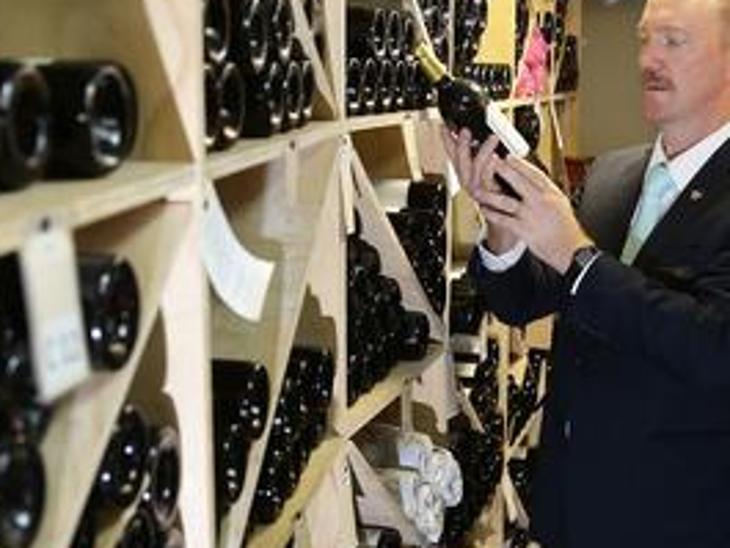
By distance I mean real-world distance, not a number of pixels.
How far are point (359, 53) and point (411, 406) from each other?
86 centimetres

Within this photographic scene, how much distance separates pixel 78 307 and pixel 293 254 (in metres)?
0.78

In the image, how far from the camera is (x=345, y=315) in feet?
6.94

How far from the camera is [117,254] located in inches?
50.8

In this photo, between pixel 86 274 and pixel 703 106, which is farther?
pixel 703 106

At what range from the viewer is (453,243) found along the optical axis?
3.13 m

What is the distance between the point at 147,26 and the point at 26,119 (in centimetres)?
25

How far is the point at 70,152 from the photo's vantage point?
1.16m

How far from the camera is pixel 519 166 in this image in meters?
2.14

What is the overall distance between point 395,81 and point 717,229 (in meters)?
0.65

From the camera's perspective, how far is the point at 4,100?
105 cm

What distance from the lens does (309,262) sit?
5.99 ft

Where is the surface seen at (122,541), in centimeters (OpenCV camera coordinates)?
(-25, 28, 129)

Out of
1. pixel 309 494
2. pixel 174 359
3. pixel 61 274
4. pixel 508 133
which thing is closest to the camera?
pixel 61 274

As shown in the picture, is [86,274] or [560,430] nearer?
[86,274]

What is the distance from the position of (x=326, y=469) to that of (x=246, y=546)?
0.28 metres

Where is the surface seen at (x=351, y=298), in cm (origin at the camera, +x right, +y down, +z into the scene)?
(-2, 4, 220)

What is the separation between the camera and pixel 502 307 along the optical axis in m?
2.42

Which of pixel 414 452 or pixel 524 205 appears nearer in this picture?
pixel 524 205

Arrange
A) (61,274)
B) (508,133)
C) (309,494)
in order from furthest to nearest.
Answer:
(508,133) → (309,494) → (61,274)

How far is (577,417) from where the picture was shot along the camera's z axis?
231cm

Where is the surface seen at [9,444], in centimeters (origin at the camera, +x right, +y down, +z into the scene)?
(-29, 14, 102)

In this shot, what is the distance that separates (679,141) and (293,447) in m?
0.96
